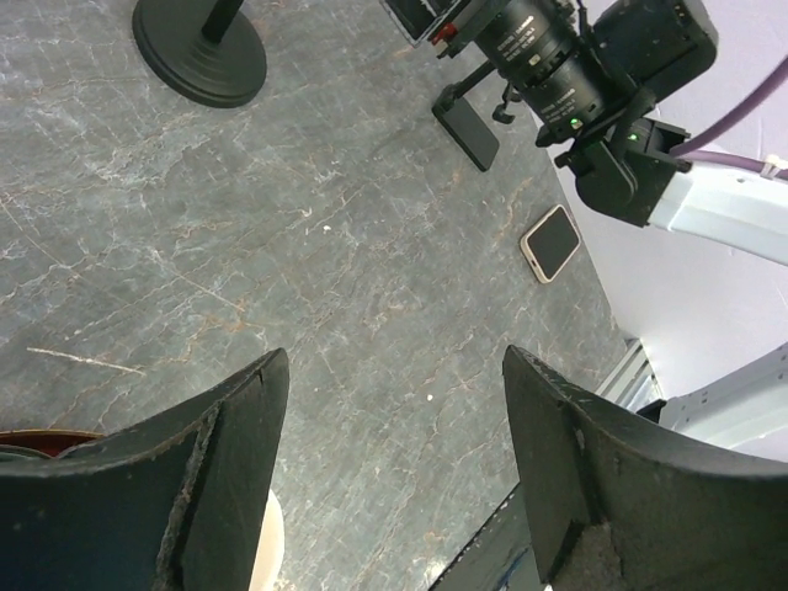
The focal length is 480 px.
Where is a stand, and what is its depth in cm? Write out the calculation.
Pixel: (201, 46)
Edges: (142, 54), (265, 54)
Size in the image = 265 − 142 = 123 px
True size ≈ 11.0 cm
Depth = focal length × true size ÷ size in the image = 480 × 11.0 ÷ 123 = 42.9 cm
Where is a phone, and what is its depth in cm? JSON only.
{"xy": [548, 245], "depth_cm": 72.0}
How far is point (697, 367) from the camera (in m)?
0.816
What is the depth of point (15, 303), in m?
0.299
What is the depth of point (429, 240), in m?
0.563
